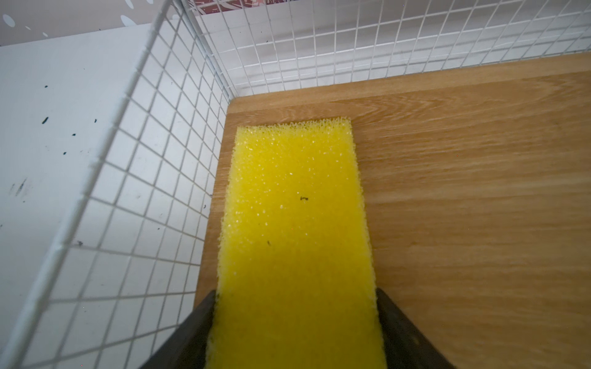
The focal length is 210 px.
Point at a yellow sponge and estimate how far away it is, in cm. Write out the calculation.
Location: (294, 197)
Edge pixels: (219, 243), (369, 243)
Apparent size = 369 − 219 = 150 px
True size ≈ 6.7 cm
Depth = focal length × true size ÷ apparent size = 210 × 6.7 ÷ 150 = 9.4 cm
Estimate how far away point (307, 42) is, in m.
0.137
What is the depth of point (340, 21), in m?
0.126
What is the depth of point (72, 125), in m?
0.210
